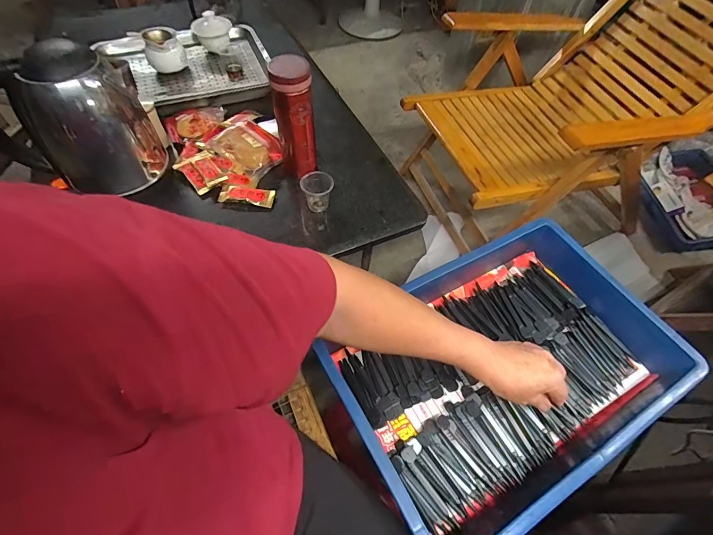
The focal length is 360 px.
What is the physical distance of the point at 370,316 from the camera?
0.32 m

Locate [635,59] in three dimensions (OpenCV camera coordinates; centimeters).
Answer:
(81.2, -60.6, 105.2)

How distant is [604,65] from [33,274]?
1.44 metres

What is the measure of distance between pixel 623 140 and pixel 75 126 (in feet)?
3.25

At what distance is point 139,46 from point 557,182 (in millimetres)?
1018

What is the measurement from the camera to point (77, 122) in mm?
509

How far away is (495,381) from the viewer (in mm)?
376

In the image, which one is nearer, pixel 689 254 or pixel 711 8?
pixel 711 8

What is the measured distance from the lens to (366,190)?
25.56 inches

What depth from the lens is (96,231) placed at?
141mm

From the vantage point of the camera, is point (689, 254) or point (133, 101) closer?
point (133, 101)

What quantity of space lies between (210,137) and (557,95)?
1.10 m

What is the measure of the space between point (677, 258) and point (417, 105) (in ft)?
3.48

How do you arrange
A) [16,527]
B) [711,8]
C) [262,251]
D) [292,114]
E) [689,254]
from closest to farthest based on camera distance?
[16,527], [262,251], [292,114], [711,8], [689,254]

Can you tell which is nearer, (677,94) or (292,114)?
(292,114)

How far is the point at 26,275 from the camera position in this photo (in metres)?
0.12

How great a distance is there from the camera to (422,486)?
1.382ft

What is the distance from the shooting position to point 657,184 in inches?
52.94

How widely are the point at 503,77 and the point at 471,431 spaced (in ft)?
4.60

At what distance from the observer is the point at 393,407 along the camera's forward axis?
463 mm

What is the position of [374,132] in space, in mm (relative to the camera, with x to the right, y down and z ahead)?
(78, -585, 1564)

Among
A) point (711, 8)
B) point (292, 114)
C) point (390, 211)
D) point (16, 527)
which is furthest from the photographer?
point (711, 8)

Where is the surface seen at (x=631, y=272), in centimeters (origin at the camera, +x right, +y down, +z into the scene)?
(91.3, 1.5, 119.5)
